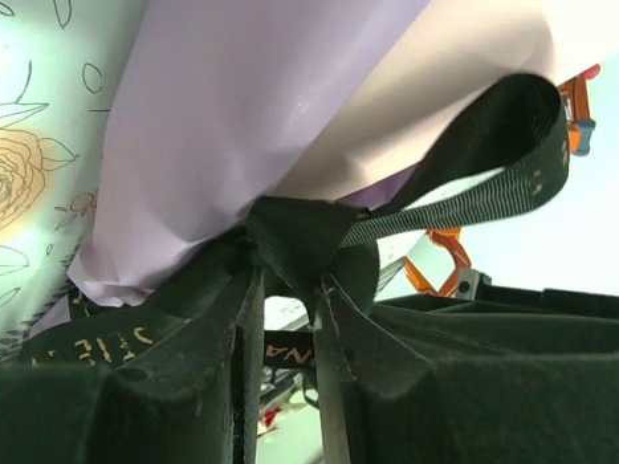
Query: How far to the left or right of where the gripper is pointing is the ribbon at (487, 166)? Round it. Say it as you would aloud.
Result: Two inches right
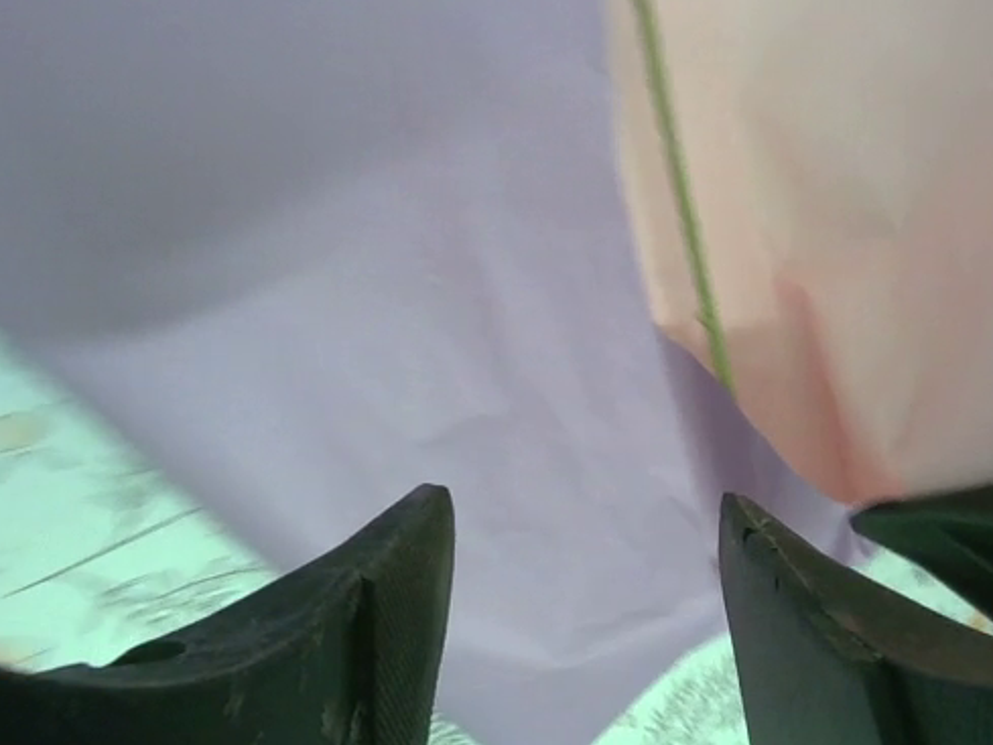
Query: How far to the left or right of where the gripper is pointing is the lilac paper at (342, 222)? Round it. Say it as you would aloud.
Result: Three inches left
